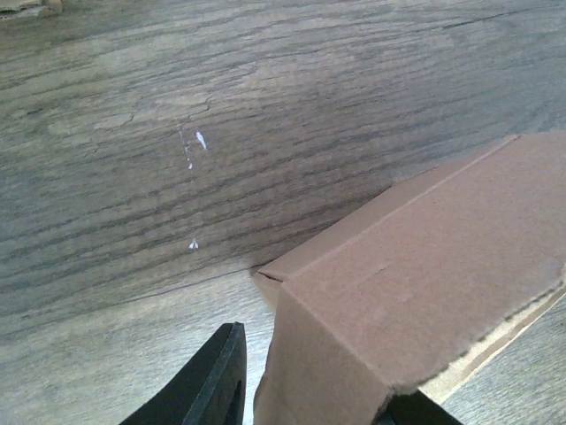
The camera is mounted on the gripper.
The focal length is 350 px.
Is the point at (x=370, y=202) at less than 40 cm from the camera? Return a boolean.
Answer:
True
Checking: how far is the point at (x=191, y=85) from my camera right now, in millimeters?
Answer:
It's roughly 213 mm from the lens.
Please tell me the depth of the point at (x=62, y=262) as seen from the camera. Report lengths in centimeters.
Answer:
It's 19.2 cm away.
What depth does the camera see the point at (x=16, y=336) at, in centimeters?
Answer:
Close to 18.5 cm.
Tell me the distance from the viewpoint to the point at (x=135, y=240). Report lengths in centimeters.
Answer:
20.0 cm.
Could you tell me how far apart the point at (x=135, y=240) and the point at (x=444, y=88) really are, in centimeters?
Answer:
Estimated: 22.7 cm.
